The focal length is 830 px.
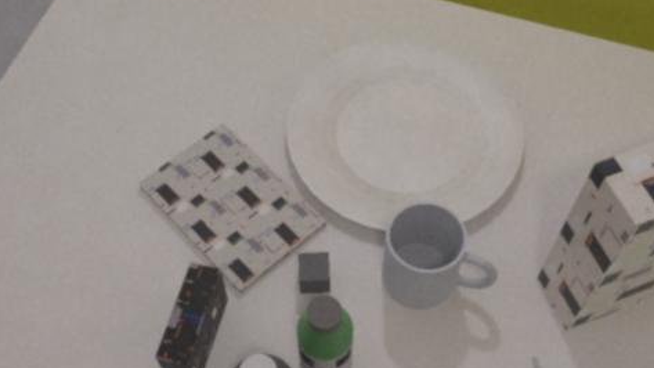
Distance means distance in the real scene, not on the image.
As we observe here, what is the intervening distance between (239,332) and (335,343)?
0.466 feet

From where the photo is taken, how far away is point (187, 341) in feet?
2.383

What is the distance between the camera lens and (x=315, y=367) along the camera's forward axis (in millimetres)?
733

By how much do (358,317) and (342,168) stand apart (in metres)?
0.172

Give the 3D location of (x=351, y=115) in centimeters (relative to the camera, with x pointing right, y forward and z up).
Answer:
(2.8, 93.6, 7.7)

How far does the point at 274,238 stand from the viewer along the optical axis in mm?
849

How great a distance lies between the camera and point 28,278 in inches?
32.99

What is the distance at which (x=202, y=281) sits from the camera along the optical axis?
756 millimetres

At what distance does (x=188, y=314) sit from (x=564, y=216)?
0.407 metres

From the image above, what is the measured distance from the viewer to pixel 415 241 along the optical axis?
2.776 feet

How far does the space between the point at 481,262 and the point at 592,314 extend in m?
0.127

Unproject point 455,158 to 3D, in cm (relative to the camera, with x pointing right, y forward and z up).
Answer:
(14.1, 90.5, 2.8)

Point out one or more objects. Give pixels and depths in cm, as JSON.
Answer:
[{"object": "block", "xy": [314, 273], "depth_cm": 80.5}]

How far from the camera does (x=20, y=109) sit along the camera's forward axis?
3.112 ft

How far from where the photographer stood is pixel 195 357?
74.2 cm
